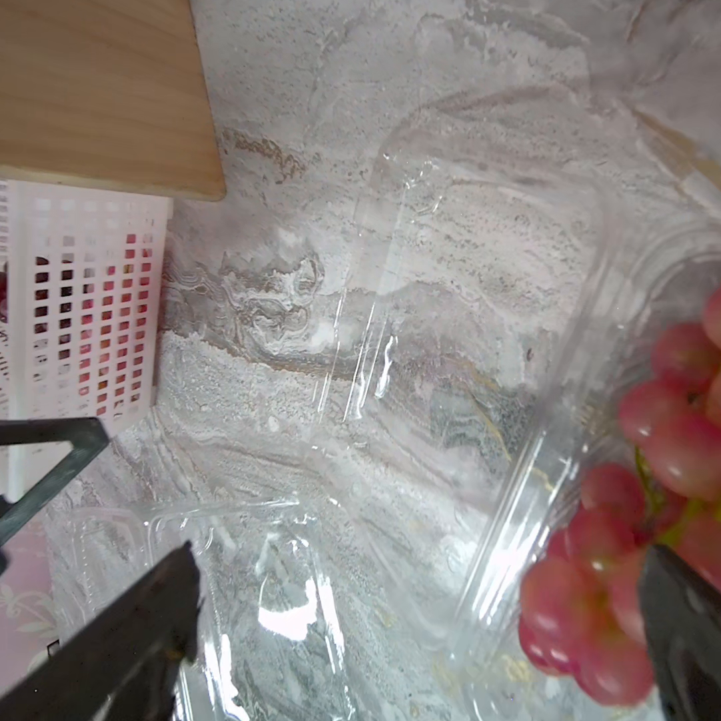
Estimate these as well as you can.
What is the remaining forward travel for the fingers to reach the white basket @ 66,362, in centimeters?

19.3 centimeters.

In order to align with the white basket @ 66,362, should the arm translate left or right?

Left.

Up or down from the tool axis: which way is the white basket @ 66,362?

Down.

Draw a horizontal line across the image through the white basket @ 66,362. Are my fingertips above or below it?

Below.

